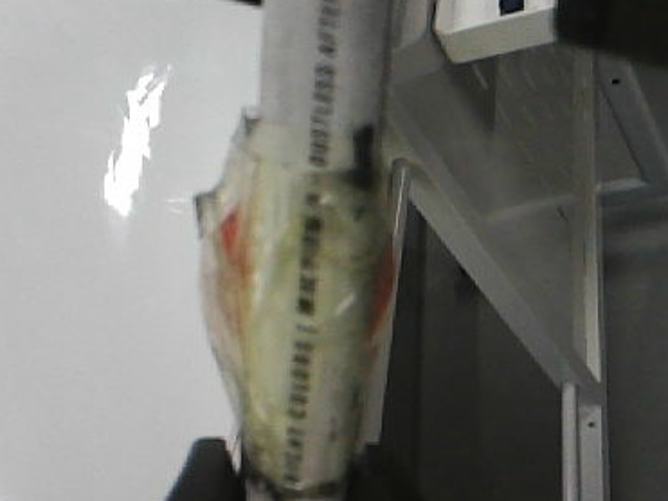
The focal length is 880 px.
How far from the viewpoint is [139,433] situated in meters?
0.246

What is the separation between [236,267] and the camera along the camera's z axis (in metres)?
0.083

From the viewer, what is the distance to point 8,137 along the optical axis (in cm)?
27.6

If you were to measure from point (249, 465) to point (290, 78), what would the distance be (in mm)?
40

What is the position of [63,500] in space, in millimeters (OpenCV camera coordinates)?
(-73, 67, 237)

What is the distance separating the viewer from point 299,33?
77 millimetres

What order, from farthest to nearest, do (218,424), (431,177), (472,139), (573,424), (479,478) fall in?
(479,478) > (573,424) > (472,139) > (431,177) > (218,424)

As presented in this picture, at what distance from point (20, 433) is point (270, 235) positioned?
0.190 m

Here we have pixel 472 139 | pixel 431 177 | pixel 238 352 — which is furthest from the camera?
pixel 472 139

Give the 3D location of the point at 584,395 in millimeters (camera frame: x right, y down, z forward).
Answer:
(203, 118, 735)

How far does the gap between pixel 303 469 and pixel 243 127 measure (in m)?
0.037

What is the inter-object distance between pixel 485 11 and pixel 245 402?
0.504 meters

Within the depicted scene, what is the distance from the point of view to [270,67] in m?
0.078

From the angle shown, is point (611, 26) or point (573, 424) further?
point (573, 424)

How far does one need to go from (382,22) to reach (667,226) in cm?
122.3

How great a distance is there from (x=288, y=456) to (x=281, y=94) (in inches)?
1.42

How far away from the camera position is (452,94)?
0.570 m

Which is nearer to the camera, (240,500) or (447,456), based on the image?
(240,500)

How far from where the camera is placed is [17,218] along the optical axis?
0.874 ft

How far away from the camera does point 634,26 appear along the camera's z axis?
122 mm

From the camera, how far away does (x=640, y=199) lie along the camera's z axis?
123.5cm

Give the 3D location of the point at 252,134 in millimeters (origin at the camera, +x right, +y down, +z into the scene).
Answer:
(-8, -11, 82)

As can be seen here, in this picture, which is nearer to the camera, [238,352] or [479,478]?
[238,352]
